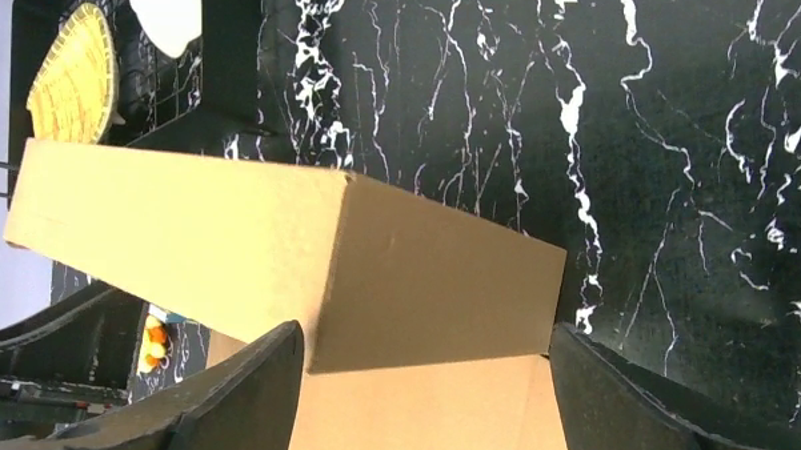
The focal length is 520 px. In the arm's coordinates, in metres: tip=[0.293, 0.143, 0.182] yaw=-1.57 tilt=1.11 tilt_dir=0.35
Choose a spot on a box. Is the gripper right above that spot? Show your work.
Box: pixel (395, 278)
Where the gripper would land: (603, 331)
Gap right in the image ≈ -0.022 m
Gap up in the image ≈ 0.018 m
Image right, in the arm's axes = (cos(yaw), sin(yaw)) = (cos(-1.57), sin(-1.57)) = (0.001, -1.000)
Image up, in the arm's axes = (-sin(yaw), cos(yaw)) = (1.000, 0.001)
Move = gap right × image right + gap up × image up = -0.022 × (0.001, -1.000) + 0.018 × (1.000, 0.001) = (0.018, 0.022) m
Goal = tip + move = (0.293, 0.143) + (0.018, 0.022) = (0.311, 0.165) m
Distance to move = √(0.018² + 0.022²) = 0.028 m
Lined up (within 0.02 m)? 0.028 ≥ 0.02, so no
